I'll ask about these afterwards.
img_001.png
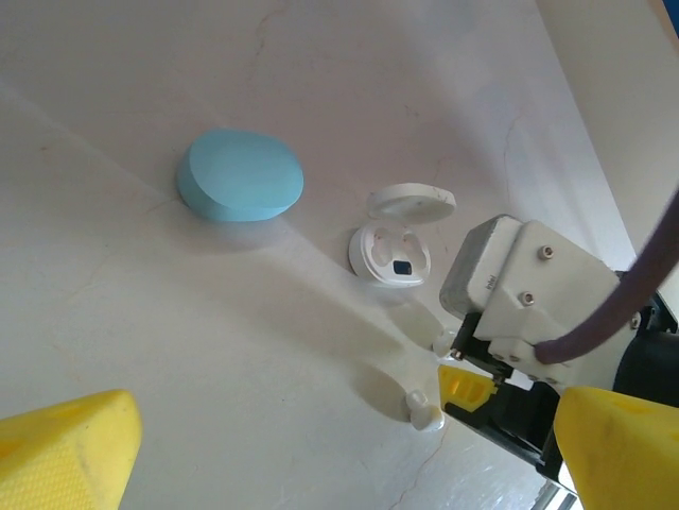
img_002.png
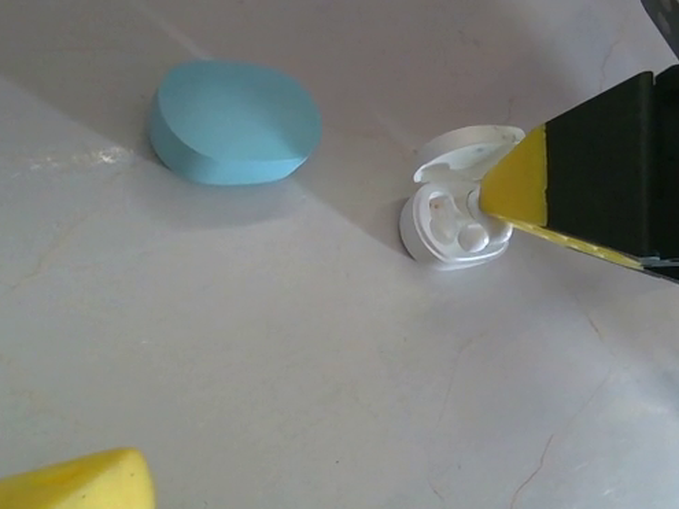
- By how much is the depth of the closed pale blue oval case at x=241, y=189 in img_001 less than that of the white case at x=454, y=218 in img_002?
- 0.055 m.
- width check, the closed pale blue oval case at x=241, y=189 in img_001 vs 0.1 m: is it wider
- Nope.
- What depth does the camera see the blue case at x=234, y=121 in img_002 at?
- About 0.184 m.
